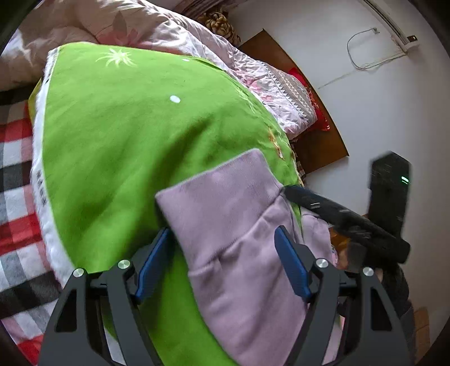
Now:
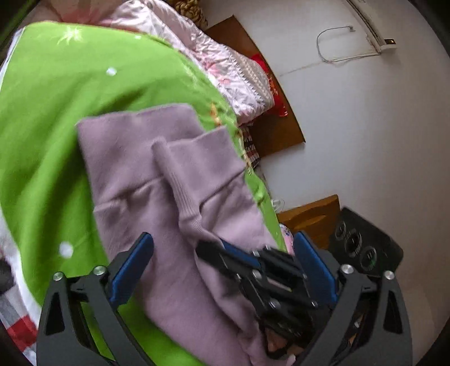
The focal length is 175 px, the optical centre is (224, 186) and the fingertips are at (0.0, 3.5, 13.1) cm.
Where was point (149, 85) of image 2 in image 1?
[215, 114]
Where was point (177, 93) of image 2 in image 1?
[240, 120]
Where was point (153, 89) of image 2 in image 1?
[219, 117]
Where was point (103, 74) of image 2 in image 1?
[167, 102]
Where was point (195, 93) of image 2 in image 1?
[254, 118]
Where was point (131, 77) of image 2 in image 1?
[196, 106]
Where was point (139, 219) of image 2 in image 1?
[230, 273]
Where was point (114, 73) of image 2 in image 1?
[177, 101]
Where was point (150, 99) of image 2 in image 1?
[218, 128]
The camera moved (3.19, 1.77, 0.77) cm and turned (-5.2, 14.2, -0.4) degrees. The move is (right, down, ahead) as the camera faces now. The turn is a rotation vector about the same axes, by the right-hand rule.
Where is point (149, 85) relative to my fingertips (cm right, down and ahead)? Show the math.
Match in image 1: (215, 114)
Lens distortion: too large to triangulate
Depth: about 16.8 cm
Right of the camera: about -8.9 cm
Down from the camera: about -11.9 cm
From the fingertips = (right, down, depth) - fingertips = (-8.9, -11.9, 16.8) - (0.0, 3.5, 13.1) = (-8.9, -15.4, 3.7) cm
Would closing now pinch that exact spot? no
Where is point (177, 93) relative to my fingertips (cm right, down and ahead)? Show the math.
Match in image 1: (240, 120)
Lens distortion: too large to triangulate
Depth: about 21.0 cm
Right of the camera: about -6.5 cm
Down from the camera: about -12.8 cm
From the fingertips = (right, down, depth) - fingertips = (-6.5, -12.8, 21.0) - (0.0, 3.5, 13.1) = (-6.5, -16.3, 7.9) cm
Would closing now pinch that exact spot? no
